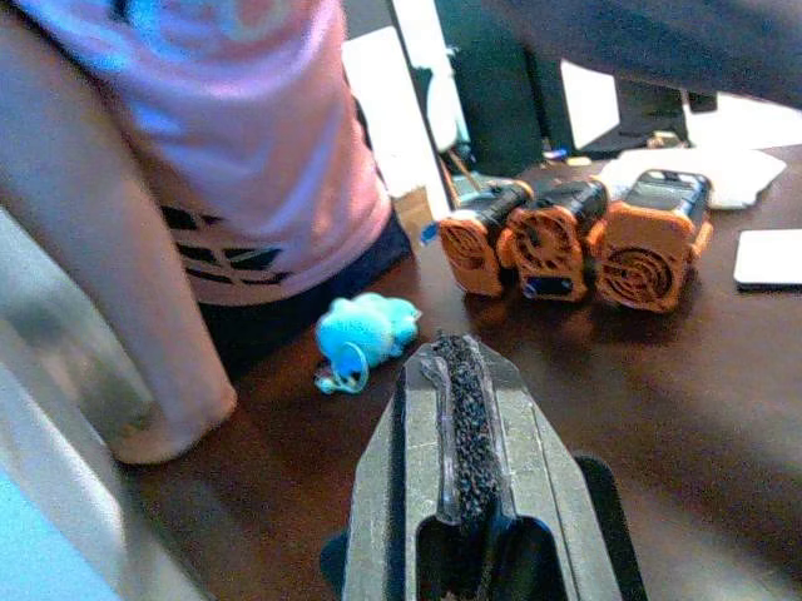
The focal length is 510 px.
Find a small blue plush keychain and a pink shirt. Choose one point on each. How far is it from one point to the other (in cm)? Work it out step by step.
Small blue plush keychain: at (364, 332), depth ≈ 45.4 cm
Pink shirt: at (239, 139), depth ≈ 44.2 cm
Offset across the image ≈ 20.0 cm
Depth offset = 45.4 - 44.2 = 1.2 cm
Straight-line distance = √(offset across the image² + depth offset²) = √(20.0² + 1.2²) = 20.0 cm
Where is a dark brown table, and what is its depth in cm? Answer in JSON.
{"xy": [702, 377], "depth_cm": 32.6}
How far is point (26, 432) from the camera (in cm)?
34.9
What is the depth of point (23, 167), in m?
0.351
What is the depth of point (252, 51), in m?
0.408
